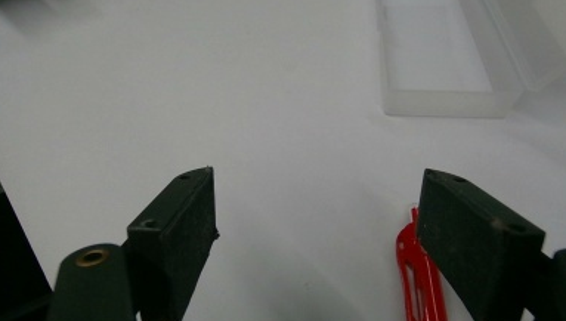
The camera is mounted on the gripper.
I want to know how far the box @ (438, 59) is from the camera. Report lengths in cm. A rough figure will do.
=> About 22 cm.
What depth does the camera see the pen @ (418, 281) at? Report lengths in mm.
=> About 127 mm.
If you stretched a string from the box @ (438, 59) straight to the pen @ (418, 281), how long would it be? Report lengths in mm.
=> About 158 mm.
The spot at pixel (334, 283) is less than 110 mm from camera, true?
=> No.
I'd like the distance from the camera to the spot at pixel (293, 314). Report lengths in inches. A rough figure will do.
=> About 5 in.
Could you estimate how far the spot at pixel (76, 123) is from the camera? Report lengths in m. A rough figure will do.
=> About 0.22 m.
